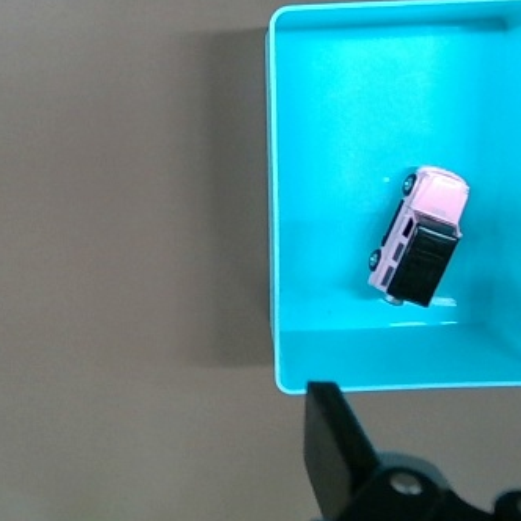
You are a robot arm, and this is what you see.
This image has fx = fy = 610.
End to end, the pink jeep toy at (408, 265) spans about 5 in.
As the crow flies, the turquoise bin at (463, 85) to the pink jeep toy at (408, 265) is 7 in.
